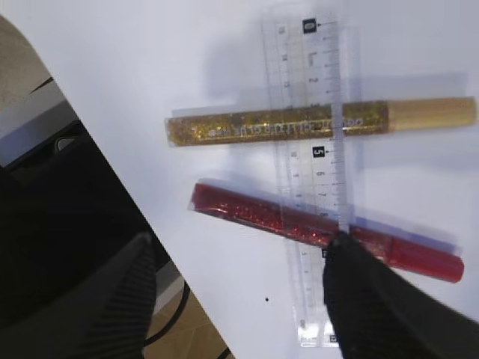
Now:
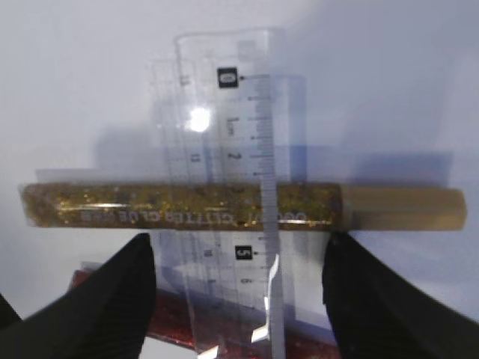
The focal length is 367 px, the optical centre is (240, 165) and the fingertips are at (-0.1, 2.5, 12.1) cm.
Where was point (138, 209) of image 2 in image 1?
[246, 125]
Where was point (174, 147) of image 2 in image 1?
[272, 77]
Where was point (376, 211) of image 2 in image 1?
[412, 115]
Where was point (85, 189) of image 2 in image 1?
[209, 117]
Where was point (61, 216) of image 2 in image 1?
[195, 135]
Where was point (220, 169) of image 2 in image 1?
[303, 90]
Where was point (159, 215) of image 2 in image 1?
[260, 129]
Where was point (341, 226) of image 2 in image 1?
[388, 128]
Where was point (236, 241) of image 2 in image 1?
[313, 144]
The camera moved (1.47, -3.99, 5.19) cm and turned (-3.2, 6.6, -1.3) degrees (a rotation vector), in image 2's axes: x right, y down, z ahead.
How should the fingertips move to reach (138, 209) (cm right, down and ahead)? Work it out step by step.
Same point in image 1: (246, 125)
Lens distortion: small
Corrected for the turn = (246, 125) rotated by (3.2, -6.6, 1.3) degrees = (205, 104)
Disparity in y = 104 - 209 = -105 px
Pixels from centre = 104 - 165 = -61 px
Depth = (focal length * move down - pixels from centre * move ahead) / disparity = (367 * (-3.99) - (-61) * 5.19) / (-105) = (-1464.33 - (-316.59)) / (-105) = -1147.74 / (-105) = 10.9 cm
Right of the camera = (x - centre x) * depth / focal length = (138 - 240) * 10.9 / 367 = -3.0 cm
Down from the camera = (y - centre y) * depth / focal length = (209 - 165) * 10.9 / 367 = 1.3 cm
Offset = (right, down, depth) - fingertips = (-3.0, 1.3, 10.9) - (-0.1, 2.5, 12.1) = (-2.9, -1.2, -1.2) cm
Would closing now pinch that exact spot? maybe
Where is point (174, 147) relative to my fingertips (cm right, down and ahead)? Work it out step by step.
Same point in image 1: (272, 77)
Lens distortion: small
Corrected for the turn = (272, 77) rotated by (3.2, -6.6, 1.3) degrees = (232, 56)
Disparity in y = 56 - 147 = -91 px
Pixels from centre = 56 - 165 = -109 px
Depth = (focal length * move down - pixels from centre * move ahead) / disparity = (367 * (-3.99) - (-109) * 5.19) / (-91) = (-1464.33 - (-565.71)) / (-91) = -898.62 / (-91) = 9.9 cm
Right of the camera = (x - centre x) * depth / focal length = (174 - 240) * 9.9 / 367 = -1.8 cm
Down from the camera = (y - centre y) * depth / focal length = (147 - 165) * 9.9 / 367 = -0.5 cm
Offset = (right, down, depth) - fingertips = (-1.8, -0.5, 9.9) - (-0.1, 2.5, 12.1) = (-1.7, -3.0, -2.2) cm
Would closing now pinch that exact spot? no
